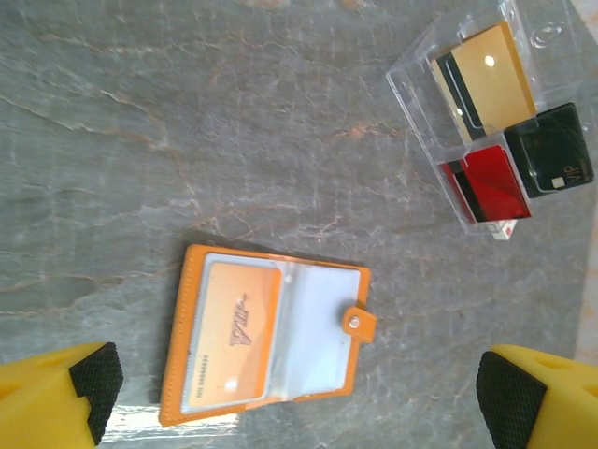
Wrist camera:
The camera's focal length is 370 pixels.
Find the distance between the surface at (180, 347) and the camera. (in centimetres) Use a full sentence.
Along the camera's viewing axis, the surface at (180, 347) is 20.9 cm out.
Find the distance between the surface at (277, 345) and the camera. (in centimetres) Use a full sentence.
Along the camera's viewing axis, the surface at (277, 345) is 25.2 cm out.
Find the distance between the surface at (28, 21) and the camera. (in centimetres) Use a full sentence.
Along the camera's viewing axis, the surface at (28, 21) is 17.5 cm out.
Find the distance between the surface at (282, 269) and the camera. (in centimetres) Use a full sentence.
Along the camera's viewing axis, the surface at (282, 269) is 25.3 cm out.
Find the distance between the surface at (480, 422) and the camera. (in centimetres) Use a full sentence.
Along the camera's viewing axis, the surface at (480, 422) is 43.1 cm out.
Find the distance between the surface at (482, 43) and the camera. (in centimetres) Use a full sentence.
Along the camera's viewing axis, the surface at (482, 43) is 29.0 cm out.
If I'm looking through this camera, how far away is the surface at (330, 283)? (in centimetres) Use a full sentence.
The depth of the surface at (330, 283) is 27.5 cm.
